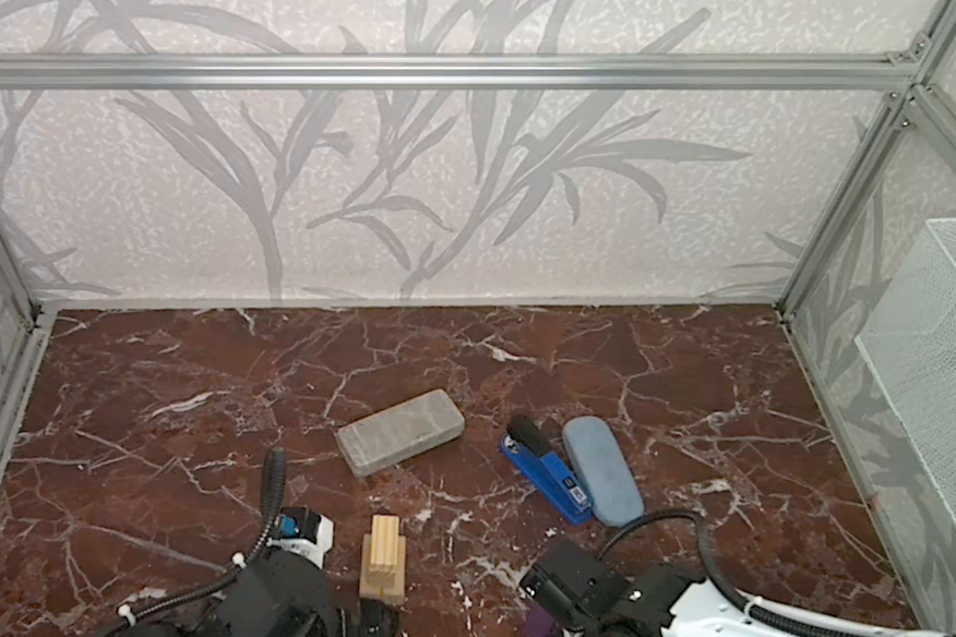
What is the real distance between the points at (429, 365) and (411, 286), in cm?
16.1
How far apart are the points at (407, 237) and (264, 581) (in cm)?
72.8
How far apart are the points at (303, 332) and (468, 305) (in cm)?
25.9
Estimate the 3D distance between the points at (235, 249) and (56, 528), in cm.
47.1
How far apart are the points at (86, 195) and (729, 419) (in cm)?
94.8
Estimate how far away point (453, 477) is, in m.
1.049
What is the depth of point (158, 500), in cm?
102.1
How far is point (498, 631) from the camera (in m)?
0.914
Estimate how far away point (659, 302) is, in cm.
126.1
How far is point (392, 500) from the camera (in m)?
1.024
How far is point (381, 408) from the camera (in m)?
1.091
